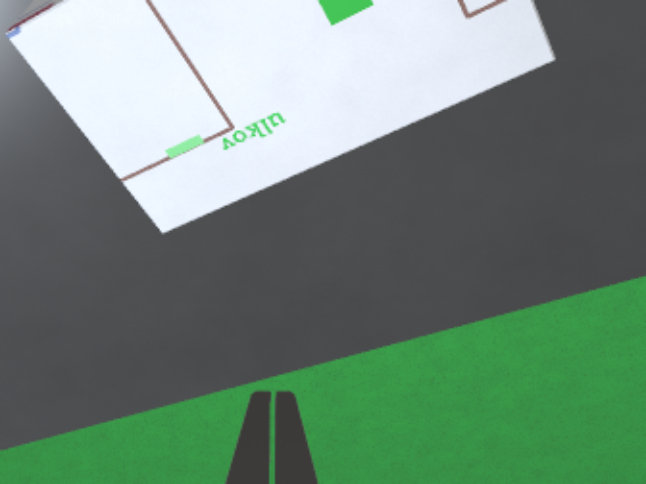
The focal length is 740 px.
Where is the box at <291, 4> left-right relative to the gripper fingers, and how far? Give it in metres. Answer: right: 0.004 metres
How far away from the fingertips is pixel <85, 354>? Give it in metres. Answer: around 0.325 metres
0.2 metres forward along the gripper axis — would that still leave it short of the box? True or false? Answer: false
